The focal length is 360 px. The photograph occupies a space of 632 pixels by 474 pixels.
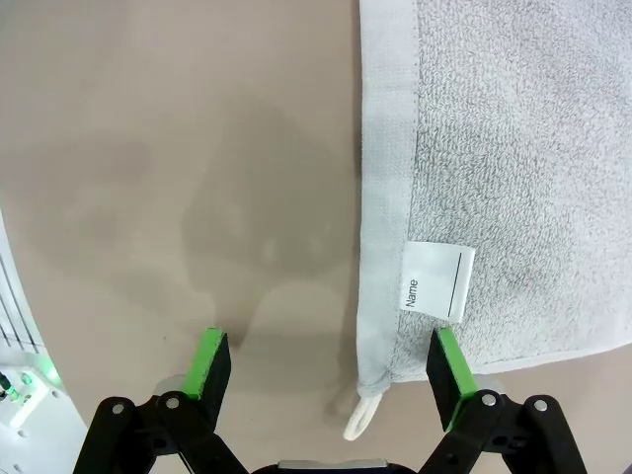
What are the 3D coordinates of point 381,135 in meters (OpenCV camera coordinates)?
(0.022, -0.037, 0.117)

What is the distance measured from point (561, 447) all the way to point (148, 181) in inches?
6.14

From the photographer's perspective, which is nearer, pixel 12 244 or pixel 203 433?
pixel 203 433

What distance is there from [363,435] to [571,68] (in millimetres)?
204

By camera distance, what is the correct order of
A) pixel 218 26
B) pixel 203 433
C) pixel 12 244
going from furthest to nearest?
pixel 12 244
pixel 218 26
pixel 203 433

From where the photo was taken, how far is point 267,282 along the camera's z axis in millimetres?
138

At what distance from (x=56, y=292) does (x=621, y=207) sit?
275 millimetres

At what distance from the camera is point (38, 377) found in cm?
32.7

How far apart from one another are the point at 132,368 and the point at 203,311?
0.060 metres

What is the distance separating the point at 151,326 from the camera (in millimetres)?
147

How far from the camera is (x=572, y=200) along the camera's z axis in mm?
125

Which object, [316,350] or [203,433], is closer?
[203,433]

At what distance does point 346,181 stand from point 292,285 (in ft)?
0.150

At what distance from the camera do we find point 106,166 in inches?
4.65

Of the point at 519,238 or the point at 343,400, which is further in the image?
the point at 343,400

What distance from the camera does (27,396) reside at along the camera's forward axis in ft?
1.011

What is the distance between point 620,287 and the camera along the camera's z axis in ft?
0.473

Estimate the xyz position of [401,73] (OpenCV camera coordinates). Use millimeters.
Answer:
(28, -57, 108)

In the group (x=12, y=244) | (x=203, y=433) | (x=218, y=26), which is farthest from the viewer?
(x=12, y=244)

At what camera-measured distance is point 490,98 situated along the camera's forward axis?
11.0 centimetres

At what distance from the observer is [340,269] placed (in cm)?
13.6

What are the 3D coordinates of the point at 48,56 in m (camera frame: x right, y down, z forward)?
(-0.106, -0.075, 0.098)

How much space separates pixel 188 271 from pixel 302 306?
0.158 feet
